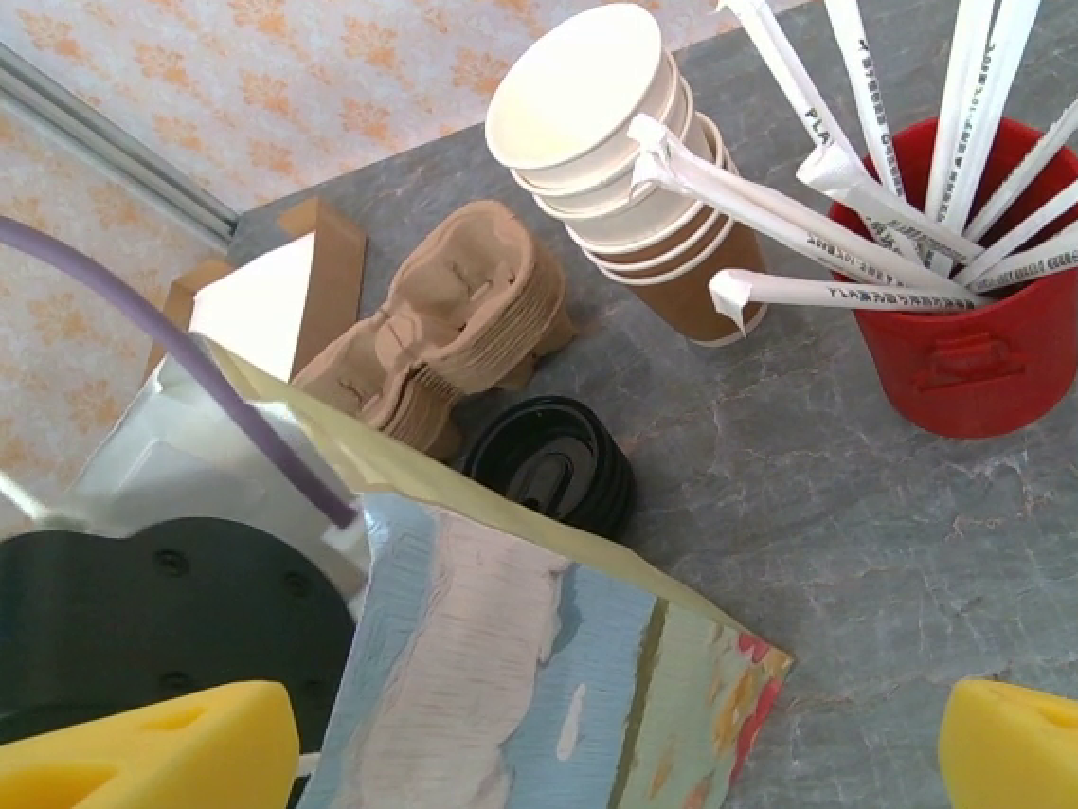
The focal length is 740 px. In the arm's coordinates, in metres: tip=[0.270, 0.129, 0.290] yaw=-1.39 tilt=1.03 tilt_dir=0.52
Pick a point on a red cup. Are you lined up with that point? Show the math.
Red cup: pixel (978, 374)
Where the gripper would land if it went straight down: (941, 790)
Error right in the picture ≈ 0.053 m
Error up in the picture ≈ 0.147 m
Picture right, in the arm's axes = (cos(yaw), sin(yaw)) = (cos(-1.39), sin(-1.39)) = (0.180, -0.984)
Picture up, in the arm's axes = (-sin(yaw), cos(yaw)) = (0.984, 0.180)
Move = error right · picture right + error up · picture up = 0.053 · (0.180, -0.984) + 0.147 · (0.984, 0.180) = (0.154, -0.026) m
Goal = tip + move = (0.270, 0.129) + (0.154, -0.026) = (0.424, 0.103) m
Distance to move = √(0.154² + (-0.026)²) = 0.156 m
Lined up (within 0.02 m)? 0.156 ≥ 0.02, so no
